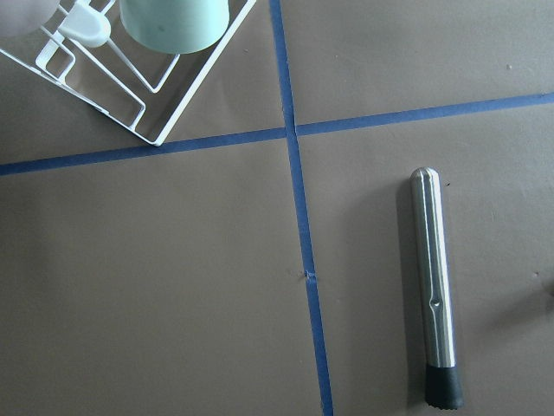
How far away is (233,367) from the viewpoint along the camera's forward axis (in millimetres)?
365

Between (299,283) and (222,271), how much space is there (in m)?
0.071

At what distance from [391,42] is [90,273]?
1.133ft

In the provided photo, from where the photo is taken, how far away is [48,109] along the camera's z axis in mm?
366

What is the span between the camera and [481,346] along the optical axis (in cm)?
36.6

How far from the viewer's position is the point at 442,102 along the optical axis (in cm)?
36.8

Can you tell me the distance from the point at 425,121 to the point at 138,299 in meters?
0.307

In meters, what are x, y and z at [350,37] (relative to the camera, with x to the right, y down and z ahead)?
(0.066, -0.158, 0.368)

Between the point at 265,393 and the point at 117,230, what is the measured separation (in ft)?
0.657

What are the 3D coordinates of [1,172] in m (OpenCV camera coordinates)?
(-0.252, -0.034, 0.366)

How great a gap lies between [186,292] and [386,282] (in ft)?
0.596

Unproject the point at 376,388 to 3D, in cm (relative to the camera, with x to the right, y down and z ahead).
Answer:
(9.0, 16.2, 36.5)

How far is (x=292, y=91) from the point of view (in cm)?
36.7

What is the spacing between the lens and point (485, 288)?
1.202 ft

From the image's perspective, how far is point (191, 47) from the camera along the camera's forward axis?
26.9cm

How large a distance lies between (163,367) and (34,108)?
0.263 meters

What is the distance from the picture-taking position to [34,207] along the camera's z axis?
1.200 ft

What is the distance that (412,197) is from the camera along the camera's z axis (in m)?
0.363
